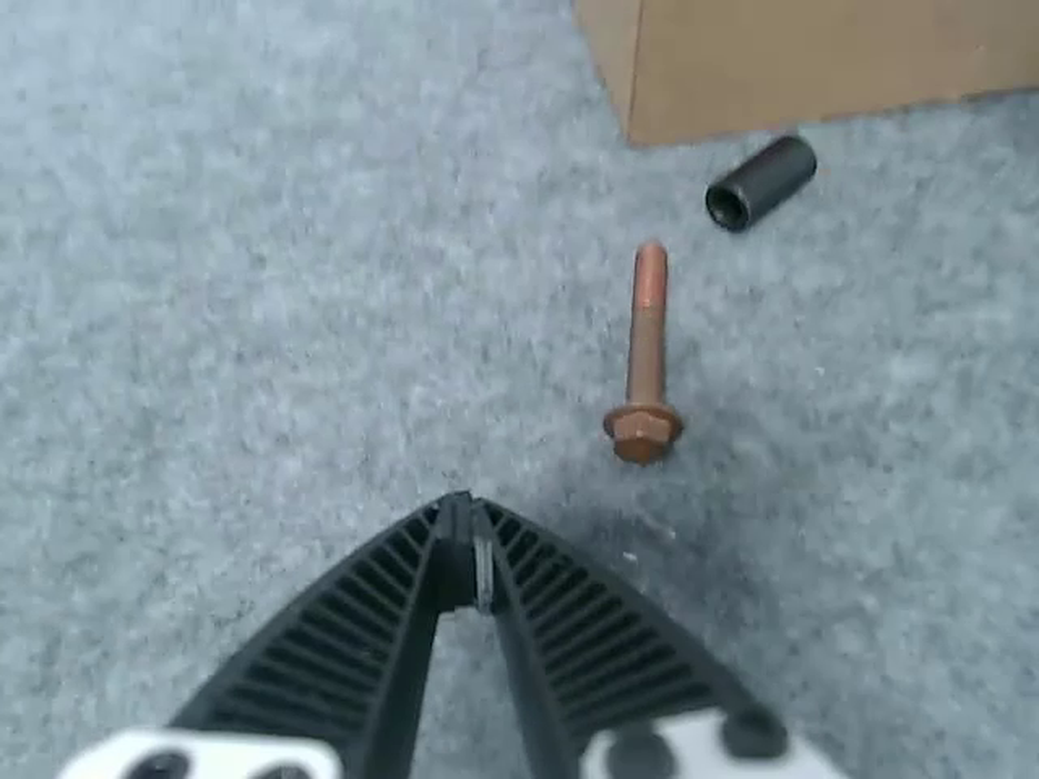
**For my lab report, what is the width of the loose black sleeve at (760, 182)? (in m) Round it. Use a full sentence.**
The physical width of the loose black sleeve at (760, 182) comes out to 0.02 m.

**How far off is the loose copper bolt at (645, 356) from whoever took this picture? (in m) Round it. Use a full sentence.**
From the viewpoint of this photo, the loose copper bolt at (645, 356) is 0.20 m away.

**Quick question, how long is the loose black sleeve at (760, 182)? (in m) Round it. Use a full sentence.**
At its longest, the loose black sleeve at (760, 182) measures roughly 0.04 m.

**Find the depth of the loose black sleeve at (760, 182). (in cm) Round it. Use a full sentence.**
In camera coordinates, the loose black sleeve at (760, 182) has a depth of 23 cm.

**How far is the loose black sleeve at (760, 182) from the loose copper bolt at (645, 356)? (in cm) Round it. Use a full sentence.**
The estimated distance from the loose copper bolt at (645, 356) to the loose black sleeve at (760, 182) is 7 cm.

